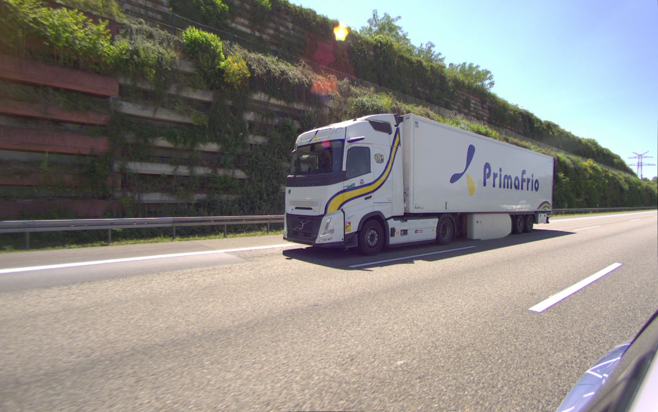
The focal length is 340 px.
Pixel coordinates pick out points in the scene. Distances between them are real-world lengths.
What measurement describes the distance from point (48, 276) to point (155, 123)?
1106cm

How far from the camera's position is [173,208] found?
585 inches

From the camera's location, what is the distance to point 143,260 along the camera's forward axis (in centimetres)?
802

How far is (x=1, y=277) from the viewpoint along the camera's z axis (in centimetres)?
619

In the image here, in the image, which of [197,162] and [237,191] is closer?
[197,162]

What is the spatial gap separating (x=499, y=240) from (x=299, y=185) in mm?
7830

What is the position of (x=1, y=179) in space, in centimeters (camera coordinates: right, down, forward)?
(-1110, -74, 1169)

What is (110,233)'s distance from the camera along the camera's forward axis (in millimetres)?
11195

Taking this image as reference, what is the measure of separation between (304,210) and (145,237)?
7024mm

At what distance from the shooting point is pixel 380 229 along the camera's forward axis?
9.52 meters

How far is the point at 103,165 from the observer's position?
1344 cm

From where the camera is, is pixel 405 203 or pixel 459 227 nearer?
pixel 405 203

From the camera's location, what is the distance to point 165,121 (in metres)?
16.2

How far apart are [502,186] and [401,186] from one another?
271 inches

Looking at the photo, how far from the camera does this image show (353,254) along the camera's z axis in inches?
363

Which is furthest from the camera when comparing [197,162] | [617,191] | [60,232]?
[617,191]

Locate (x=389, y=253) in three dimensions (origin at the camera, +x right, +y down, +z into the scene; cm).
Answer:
(180, 137, 940)

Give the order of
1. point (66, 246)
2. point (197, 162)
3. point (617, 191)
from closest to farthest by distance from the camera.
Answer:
1. point (66, 246)
2. point (197, 162)
3. point (617, 191)

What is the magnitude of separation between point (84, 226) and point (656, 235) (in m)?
22.7

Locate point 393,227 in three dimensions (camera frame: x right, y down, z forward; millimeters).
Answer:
(2022, 718, 10022)

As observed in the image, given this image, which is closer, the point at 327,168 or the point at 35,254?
the point at 35,254

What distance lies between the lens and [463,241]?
40.4 feet

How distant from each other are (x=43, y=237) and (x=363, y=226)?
10822 millimetres
